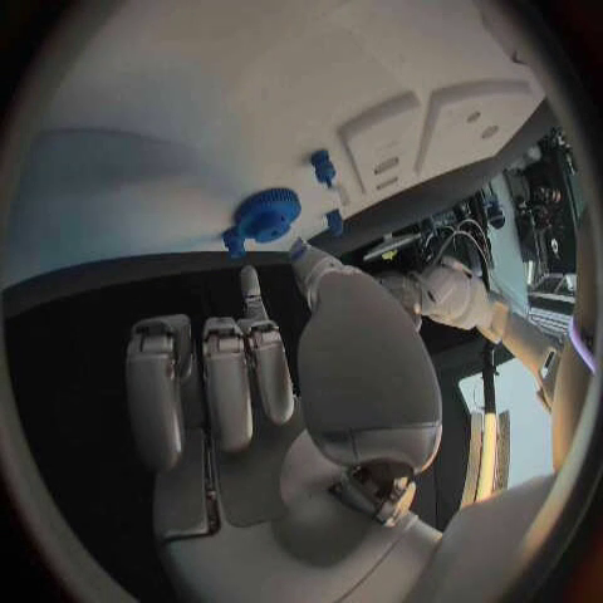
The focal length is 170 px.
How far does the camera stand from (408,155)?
10.6cm

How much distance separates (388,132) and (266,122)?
0.077 metres

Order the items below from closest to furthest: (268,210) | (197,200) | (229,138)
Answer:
(229,138) → (197,200) → (268,210)

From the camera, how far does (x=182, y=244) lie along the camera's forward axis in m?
0.131

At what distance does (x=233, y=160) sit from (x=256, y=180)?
1.05 inches

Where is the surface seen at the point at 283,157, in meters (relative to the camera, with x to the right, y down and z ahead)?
(-0.009, -0.072, 0.091)

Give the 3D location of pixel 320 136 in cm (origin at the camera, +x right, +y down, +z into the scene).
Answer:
(1.4, -8.0, 8.3)

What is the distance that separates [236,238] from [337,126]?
0.112 meters

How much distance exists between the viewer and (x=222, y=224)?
0.443ft

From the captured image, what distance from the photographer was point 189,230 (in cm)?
11.8

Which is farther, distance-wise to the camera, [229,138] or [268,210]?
[268,210]

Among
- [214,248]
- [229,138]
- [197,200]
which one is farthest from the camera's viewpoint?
[214,248]

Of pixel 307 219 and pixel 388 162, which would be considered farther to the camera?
pixel 307 219

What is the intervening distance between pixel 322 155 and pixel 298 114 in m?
0.036

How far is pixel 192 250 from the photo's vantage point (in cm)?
15.2

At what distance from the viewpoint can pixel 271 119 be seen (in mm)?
63

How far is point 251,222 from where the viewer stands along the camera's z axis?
13.1 cm

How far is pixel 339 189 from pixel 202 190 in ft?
0.397

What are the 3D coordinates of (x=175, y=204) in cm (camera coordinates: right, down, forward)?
(-7.7, -5.0, 8.4)

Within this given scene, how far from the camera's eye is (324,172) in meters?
0.099

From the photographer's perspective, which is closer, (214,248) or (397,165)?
(397,165)

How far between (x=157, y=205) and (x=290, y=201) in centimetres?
9.5

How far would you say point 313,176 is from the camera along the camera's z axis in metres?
0.120
